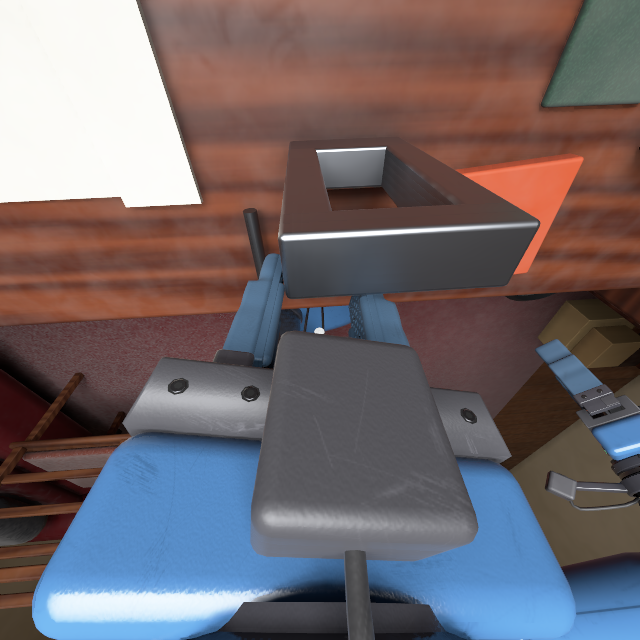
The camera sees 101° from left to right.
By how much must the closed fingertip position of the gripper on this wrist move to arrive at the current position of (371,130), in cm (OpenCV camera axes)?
(5.1, -16.2, 9.9)

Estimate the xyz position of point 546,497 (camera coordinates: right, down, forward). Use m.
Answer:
(2.607, 2.043, 3.021)

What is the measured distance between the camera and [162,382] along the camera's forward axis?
0.065m

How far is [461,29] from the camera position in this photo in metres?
0.214

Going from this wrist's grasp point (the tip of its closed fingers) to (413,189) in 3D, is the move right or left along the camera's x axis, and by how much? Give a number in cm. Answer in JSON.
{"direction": "right", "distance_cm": 6.3}

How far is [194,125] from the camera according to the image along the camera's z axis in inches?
9.64

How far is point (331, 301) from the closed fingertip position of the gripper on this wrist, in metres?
0.243

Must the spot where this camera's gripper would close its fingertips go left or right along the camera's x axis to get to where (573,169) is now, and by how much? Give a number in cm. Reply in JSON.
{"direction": "right", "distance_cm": 26.3}

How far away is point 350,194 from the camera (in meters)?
0.295

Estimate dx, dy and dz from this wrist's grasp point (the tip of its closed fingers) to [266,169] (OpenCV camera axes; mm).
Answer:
(-55, -134, 117)

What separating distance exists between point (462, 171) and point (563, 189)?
116 mm

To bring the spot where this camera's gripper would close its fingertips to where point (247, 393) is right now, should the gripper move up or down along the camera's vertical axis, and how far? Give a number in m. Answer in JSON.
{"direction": "down", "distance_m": 0.042}

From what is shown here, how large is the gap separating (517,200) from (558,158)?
48 mm

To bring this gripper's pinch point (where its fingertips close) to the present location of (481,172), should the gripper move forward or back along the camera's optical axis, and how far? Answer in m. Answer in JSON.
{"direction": "forward", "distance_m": 0.112}

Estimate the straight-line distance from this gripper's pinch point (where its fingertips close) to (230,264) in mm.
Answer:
228

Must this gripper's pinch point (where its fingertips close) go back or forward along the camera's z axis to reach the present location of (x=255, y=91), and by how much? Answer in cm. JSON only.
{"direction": "forward", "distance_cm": 7.5}

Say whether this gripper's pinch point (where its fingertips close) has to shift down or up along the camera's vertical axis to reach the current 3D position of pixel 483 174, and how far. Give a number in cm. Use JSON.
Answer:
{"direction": "up", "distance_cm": 12.7}

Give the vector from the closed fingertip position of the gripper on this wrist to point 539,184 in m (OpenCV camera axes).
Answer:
(0.234, -0.121, 0.123)

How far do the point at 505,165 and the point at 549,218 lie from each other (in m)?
0.092

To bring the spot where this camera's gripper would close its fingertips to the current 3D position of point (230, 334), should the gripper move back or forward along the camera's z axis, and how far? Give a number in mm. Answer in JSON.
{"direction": "back", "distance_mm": 62}
